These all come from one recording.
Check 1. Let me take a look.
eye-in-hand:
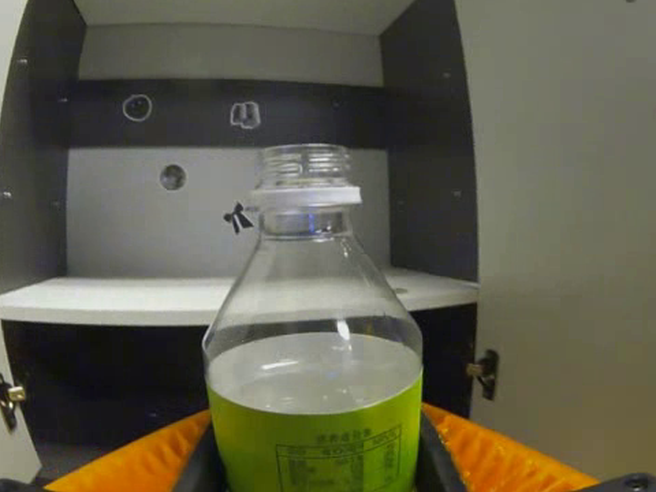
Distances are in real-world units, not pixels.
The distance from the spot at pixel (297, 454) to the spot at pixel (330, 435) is 1cm.
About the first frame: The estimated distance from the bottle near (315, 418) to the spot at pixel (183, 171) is 55cm.
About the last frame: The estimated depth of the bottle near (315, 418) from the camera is 10cm.
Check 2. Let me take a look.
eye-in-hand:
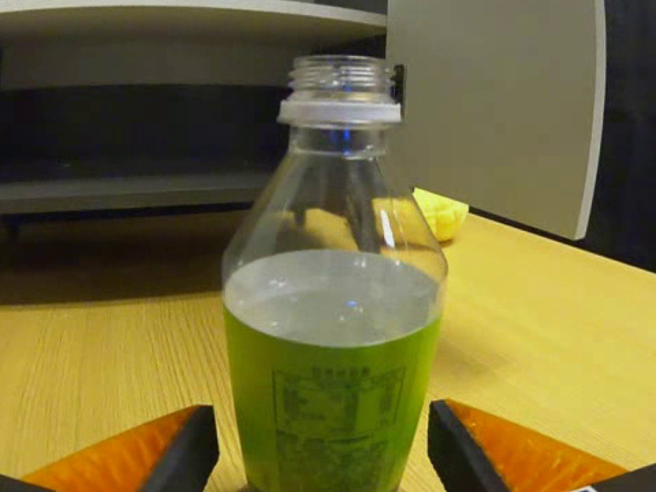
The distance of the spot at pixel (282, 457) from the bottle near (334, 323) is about 6cm.
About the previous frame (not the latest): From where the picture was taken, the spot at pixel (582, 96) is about 27cm away.
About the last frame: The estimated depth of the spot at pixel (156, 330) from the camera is 37cm.
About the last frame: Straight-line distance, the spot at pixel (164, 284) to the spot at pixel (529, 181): 38cm.
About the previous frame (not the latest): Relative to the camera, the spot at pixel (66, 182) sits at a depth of 54cm.
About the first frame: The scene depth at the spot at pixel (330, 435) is 10cm.
